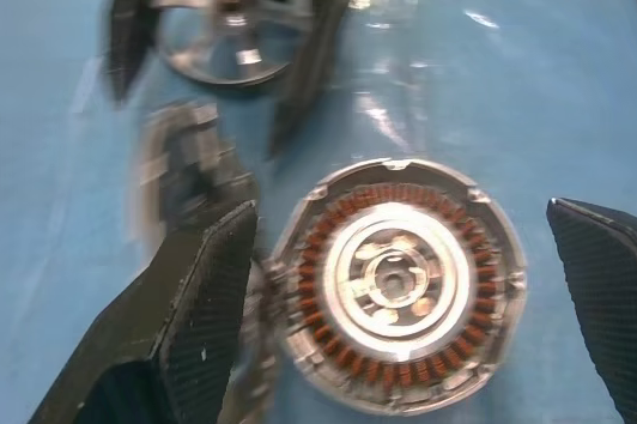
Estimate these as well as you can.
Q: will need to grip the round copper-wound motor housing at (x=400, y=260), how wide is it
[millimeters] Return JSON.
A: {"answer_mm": 91}
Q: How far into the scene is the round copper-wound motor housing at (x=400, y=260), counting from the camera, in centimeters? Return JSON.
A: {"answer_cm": 18}
